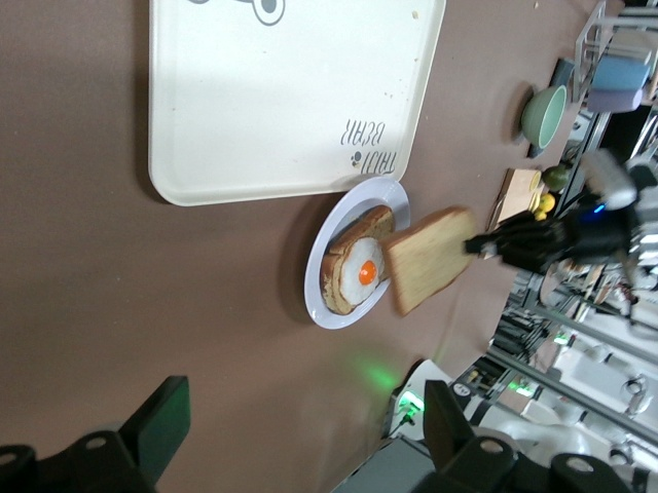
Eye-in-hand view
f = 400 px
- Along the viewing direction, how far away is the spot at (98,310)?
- 325 mm.
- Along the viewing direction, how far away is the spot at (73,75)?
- 256 mm.
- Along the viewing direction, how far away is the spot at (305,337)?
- 566 mm.
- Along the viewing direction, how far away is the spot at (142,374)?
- 381 mm.
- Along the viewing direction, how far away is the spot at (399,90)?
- 518 mm.
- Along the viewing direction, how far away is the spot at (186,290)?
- 383 mm.
